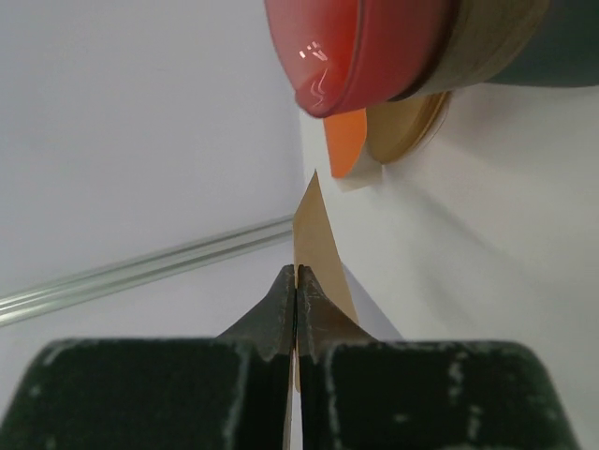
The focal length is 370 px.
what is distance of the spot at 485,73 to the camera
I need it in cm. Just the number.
11.4

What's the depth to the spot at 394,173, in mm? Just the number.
318

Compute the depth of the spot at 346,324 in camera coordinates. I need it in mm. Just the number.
87

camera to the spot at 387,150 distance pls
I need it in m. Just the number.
0.266

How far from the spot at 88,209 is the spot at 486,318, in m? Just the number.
0.490

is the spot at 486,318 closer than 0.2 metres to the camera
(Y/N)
N

